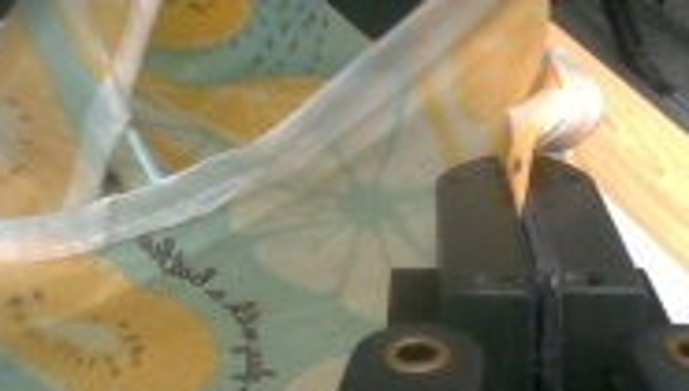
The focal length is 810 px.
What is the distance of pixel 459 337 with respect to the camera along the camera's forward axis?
7.1cm

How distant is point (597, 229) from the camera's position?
8.9 cm

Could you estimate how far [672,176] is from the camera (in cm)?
50.5

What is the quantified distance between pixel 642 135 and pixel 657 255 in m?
0.12

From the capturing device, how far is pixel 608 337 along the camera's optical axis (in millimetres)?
77

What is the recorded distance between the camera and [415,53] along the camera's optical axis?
95mm

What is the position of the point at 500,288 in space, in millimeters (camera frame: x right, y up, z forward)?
(15, -9, 78)

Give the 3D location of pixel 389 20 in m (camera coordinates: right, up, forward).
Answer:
(0.005, 0.020, 0.091)

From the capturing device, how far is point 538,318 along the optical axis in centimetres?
7.9

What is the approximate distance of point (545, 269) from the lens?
8.1 cm

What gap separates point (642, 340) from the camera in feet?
0.23

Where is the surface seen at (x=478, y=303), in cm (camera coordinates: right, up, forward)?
(1.3, -1.0, 7.7)

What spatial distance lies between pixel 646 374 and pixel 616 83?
0.54 m

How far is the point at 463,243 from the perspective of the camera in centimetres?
8.6
